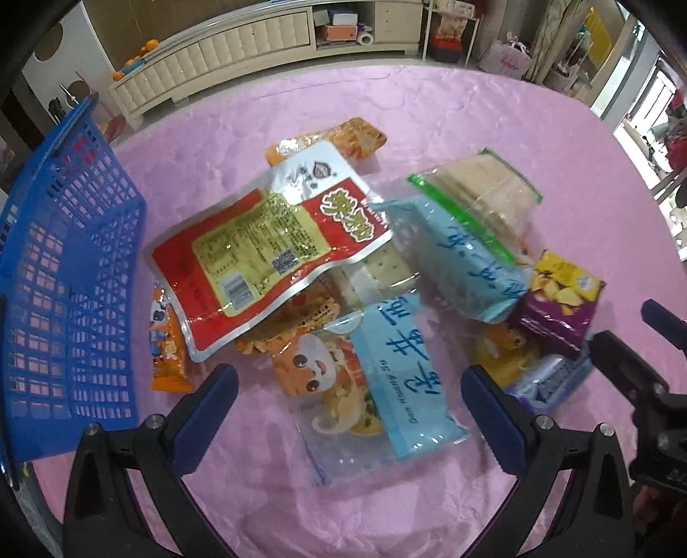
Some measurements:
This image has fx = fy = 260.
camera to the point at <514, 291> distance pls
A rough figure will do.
About 0.11 m.
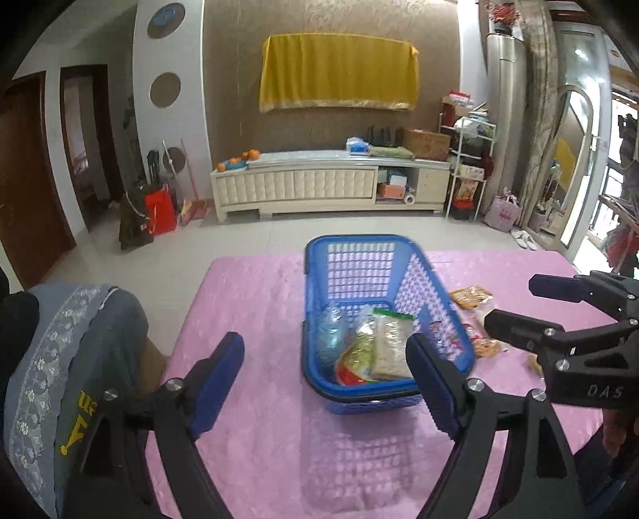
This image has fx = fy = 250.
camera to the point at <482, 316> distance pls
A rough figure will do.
About 0.38 m.
